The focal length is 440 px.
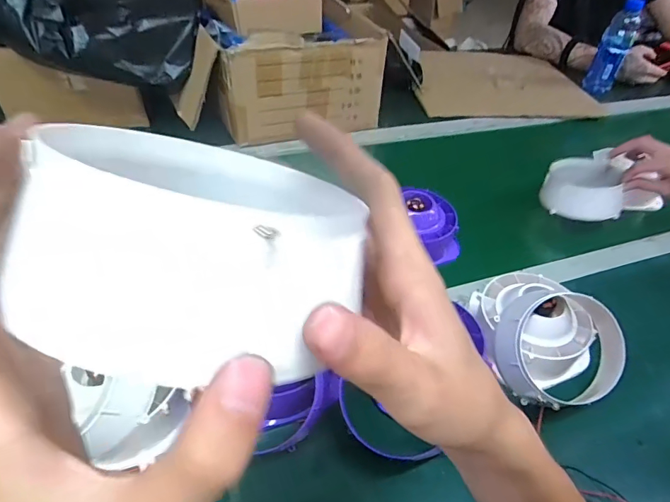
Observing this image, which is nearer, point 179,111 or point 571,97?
point 179,111

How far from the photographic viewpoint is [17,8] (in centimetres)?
64.2

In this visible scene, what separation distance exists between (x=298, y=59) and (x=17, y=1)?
38.1cm

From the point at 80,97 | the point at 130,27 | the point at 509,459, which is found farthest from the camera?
the point at 80,97

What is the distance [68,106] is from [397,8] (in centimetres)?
199.4

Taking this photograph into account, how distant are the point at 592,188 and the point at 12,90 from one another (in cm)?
94.4

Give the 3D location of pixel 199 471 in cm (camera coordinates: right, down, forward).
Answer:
(-3.3, 5.5, 10.9)

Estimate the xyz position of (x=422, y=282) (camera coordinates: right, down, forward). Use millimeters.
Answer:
(36, 13, 178)

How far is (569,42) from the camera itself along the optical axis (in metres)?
1.187

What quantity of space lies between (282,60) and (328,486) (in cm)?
64.1

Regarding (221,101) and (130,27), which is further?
(221,101)

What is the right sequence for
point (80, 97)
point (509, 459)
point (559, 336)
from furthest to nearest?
point (80, 97), point (559, 336), point (509, 459)

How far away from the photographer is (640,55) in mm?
1121

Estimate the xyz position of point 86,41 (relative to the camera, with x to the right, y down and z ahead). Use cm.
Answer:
(-34.6, -29.2, 66.9)

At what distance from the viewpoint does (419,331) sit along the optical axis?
177 millimetres

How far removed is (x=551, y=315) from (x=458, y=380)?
0.376m

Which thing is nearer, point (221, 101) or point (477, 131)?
point (221, 101)

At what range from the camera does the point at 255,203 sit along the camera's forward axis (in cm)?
21.5

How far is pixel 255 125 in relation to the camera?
31.62 inches

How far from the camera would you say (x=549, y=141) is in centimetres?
116.2

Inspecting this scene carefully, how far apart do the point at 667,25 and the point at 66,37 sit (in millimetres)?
1629

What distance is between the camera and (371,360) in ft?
0.453

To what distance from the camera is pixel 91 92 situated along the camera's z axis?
0.803 metres
